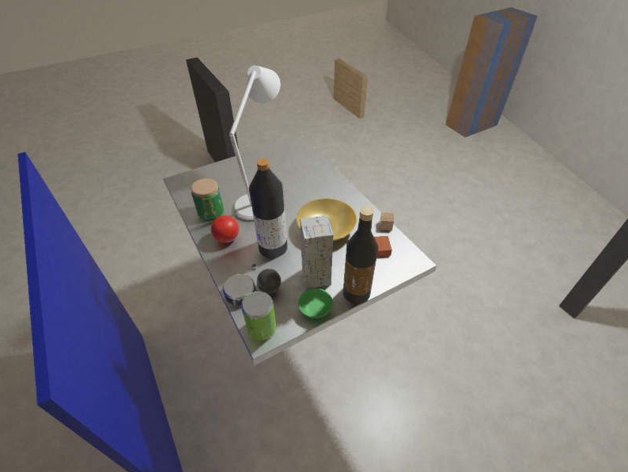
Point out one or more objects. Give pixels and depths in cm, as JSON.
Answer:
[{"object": "can", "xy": [259, 315], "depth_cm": 88.3}, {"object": "box", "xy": [316, 251], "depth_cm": 96.5}, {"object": "block", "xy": [383, 245], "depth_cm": 114.5}]

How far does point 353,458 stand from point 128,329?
1.047 m

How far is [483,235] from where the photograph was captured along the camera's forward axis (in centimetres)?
237.4

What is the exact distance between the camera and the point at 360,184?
2.725m

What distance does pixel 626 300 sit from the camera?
203.8cm

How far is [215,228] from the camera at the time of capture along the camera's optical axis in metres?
1.142

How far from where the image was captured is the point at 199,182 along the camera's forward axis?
1223 mm

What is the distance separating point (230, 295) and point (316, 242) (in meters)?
0.274

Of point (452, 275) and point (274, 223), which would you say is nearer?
point (274, 223)

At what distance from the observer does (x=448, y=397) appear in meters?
1.694

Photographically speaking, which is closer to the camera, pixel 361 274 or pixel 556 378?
pixel 361 274

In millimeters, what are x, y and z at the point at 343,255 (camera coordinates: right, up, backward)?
(88, -58, -1154)

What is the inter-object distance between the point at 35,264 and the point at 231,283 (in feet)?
1.434

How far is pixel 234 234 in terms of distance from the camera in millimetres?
1158

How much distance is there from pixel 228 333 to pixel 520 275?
1.613m

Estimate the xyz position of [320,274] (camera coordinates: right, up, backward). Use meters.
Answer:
(0.018, -0.102, -1.034)

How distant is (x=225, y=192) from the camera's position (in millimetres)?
1359

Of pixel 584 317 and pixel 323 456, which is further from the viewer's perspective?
pixel 584 317
